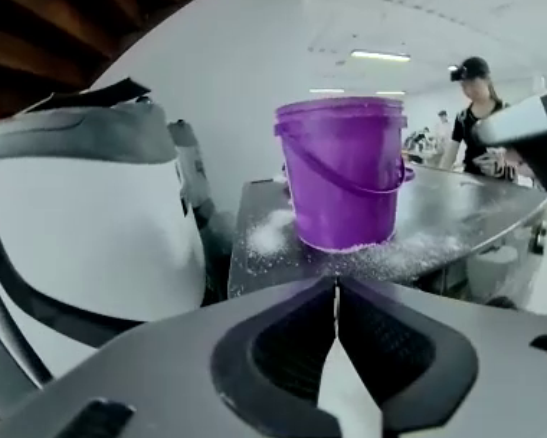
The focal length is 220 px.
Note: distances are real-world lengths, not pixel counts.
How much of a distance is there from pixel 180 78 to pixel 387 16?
2.850 meters

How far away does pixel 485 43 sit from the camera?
180.0cm

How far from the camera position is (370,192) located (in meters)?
0.205

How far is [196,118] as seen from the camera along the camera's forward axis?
4.422 ft

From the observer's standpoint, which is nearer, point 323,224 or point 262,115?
point 323,224

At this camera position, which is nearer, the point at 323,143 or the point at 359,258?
the point at 323,143

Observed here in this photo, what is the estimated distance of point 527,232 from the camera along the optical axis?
19.4 centimetres

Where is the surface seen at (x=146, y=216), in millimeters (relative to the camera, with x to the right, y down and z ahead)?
(-203, 3, 345)

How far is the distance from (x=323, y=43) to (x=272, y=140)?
2938mm

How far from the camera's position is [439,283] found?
7.38 inches

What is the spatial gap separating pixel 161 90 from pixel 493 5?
381.9 cm

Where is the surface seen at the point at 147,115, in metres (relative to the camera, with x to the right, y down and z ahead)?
(-0.256, -0.185, 0.386)

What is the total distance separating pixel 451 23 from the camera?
1.627 m

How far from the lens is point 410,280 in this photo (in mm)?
178

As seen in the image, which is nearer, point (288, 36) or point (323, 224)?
point (323, 224)

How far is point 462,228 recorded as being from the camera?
0.220 m

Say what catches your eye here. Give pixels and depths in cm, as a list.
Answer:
- purple bucket (340, 173): 20.2 cm

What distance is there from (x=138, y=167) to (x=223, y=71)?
127.9 centimetres
